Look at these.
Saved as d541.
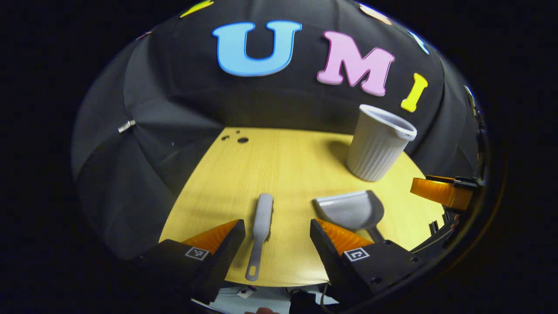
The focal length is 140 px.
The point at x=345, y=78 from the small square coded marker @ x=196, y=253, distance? 598mm
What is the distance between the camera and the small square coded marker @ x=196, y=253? 69mm
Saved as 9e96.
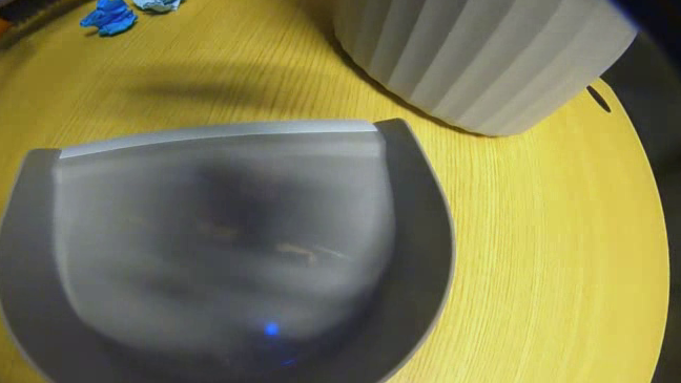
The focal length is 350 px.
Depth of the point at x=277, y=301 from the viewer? 134mm
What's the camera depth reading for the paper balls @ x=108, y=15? 185mm
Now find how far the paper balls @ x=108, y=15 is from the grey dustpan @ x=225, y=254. 233mm
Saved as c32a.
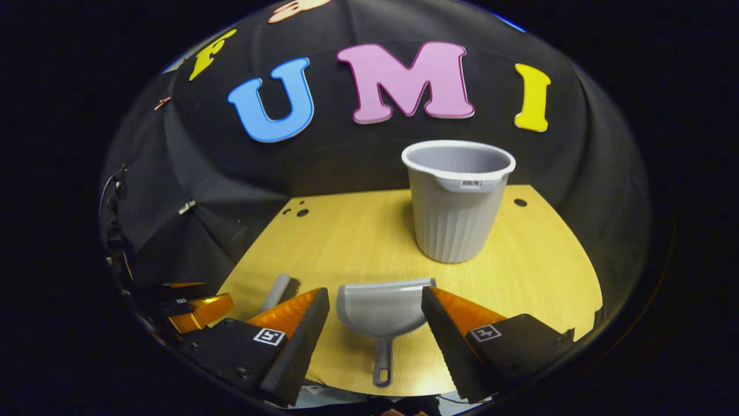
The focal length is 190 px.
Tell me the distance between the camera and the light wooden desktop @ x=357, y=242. 498mm
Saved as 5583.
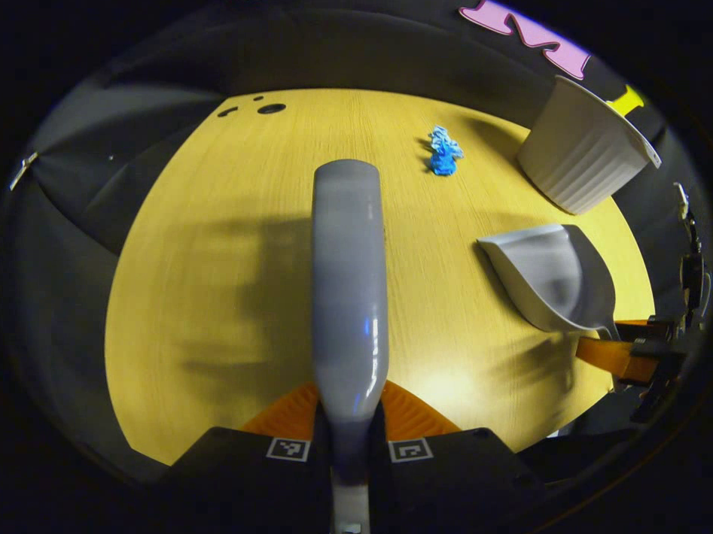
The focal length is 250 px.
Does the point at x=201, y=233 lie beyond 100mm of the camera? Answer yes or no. yes
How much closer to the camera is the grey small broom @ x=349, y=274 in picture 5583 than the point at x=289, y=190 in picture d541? 317mm
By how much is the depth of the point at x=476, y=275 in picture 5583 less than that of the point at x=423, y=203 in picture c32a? 84mm
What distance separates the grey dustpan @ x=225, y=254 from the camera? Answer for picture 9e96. 137mm
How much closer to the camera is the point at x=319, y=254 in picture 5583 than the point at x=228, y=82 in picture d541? 295mm
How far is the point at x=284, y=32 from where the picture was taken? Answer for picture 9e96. 222mm
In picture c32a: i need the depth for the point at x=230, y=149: 535mm
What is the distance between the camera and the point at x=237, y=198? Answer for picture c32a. 680mm
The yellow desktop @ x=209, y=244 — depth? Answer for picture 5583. 205mm
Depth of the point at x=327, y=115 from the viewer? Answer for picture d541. 561mm
